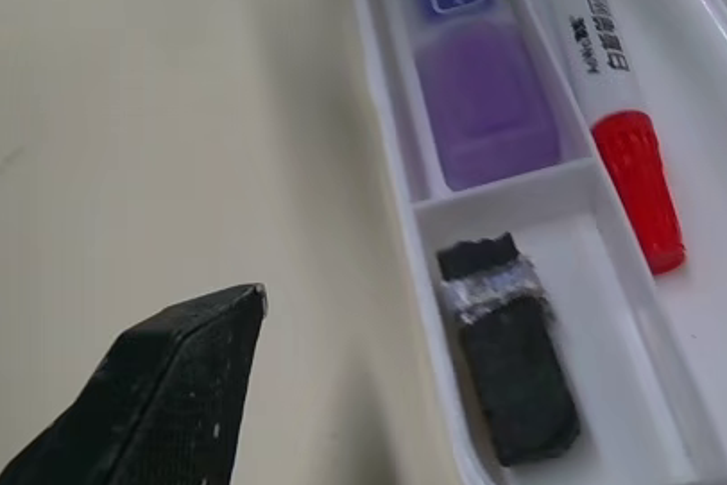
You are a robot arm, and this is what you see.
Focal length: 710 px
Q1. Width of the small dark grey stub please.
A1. 1.7 centimetres

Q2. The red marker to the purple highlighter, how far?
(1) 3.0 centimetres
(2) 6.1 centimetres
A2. 1

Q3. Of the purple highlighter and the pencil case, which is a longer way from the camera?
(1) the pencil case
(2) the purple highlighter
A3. 2

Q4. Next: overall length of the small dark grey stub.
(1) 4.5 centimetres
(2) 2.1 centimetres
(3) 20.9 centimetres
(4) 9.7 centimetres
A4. 1

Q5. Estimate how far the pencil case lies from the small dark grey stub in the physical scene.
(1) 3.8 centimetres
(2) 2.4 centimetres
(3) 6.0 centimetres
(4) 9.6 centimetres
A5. 1

